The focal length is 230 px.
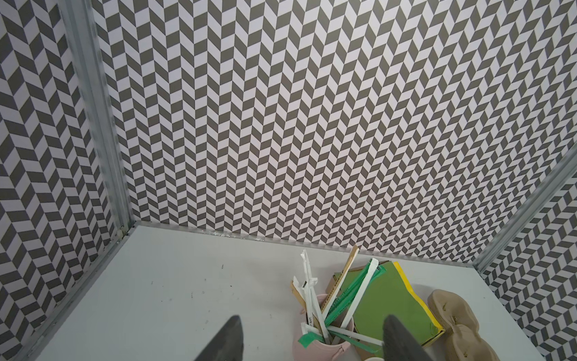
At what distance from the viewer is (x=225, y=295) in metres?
0.528

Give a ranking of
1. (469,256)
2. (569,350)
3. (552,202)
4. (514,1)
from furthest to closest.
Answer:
(469,256), (552,202), (569,350), (514,1)

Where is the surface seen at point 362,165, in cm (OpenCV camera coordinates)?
(20.2, -3.5, 61.1)

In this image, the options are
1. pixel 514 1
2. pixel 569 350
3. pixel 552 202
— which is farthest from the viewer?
pixel 552 202

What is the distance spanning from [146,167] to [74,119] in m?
0.156

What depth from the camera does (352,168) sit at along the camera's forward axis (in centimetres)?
61.2

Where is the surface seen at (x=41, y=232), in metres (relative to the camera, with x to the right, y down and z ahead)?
(-0.440, 0.088, 0.440)

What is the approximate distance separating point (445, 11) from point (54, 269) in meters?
0.897

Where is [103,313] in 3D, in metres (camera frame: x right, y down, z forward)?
(-0.353, 0.240, 0.455)

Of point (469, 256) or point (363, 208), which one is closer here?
point (363, 208)

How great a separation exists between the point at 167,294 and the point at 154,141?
324mm

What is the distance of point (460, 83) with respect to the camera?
0.515 meters

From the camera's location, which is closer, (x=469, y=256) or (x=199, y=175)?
(x=199, y=175)

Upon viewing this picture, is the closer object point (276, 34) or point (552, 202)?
point (276, 34)

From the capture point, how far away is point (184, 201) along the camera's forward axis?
641mm

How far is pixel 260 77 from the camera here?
0.498 m

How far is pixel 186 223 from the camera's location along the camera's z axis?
0.671m

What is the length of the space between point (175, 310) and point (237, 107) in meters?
0.425

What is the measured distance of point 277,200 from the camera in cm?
64.9

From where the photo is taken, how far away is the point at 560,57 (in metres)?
0.490

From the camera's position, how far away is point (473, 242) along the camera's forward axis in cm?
76.2

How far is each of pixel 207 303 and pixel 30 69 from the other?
477 millimetres

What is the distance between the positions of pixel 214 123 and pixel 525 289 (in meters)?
1.042
